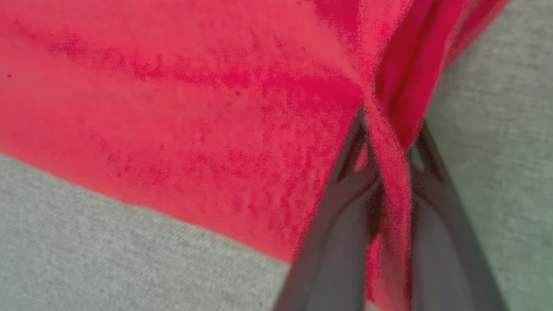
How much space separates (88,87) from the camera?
0.421ft

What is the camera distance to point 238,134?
110mm

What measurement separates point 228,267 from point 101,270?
0.047 m

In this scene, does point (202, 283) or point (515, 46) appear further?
point (202, 283)

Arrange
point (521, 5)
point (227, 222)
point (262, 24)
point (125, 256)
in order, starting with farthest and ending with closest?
1. point (125, 256)
2. point (227, 222)
3. point (262, 24)
4. point (521, 5)

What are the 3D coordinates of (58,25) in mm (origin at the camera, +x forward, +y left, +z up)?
(127, 58, 36)

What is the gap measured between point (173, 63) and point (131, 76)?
0.045 ft

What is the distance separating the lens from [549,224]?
83 millimetres

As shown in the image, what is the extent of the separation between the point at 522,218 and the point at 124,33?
10.7 centimetres

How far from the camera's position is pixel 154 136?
0.401 ft

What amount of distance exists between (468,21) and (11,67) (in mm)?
130

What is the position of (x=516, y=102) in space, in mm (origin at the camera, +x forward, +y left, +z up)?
(80, -49, 10)

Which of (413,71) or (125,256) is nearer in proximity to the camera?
(413,71)

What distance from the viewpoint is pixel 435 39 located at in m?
0.078

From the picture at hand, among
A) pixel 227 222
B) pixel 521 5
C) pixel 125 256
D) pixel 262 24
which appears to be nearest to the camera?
pixel 521 5

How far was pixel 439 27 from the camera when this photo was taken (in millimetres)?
77

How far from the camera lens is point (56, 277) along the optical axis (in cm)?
16.2

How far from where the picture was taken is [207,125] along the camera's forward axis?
114 millimetres

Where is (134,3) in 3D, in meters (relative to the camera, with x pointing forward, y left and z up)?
(0.111, 0.035, 0.038)

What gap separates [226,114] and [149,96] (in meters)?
0.023

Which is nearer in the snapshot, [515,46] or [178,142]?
[515,46]

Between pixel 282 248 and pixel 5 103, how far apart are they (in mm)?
97

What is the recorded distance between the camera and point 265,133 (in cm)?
10.6
